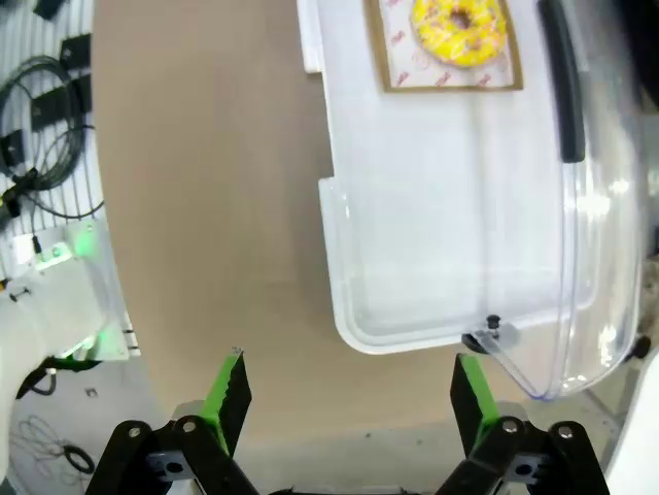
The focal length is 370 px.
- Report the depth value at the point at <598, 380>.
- Around 21.5 centimetres
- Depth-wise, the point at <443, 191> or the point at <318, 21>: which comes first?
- The point at <318, 21>
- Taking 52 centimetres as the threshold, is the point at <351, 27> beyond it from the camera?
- No
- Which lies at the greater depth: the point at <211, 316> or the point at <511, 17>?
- The point at <211, 316>
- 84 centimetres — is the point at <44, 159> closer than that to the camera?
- Yes
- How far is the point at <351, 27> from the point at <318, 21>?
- Around 3.5 centimetres
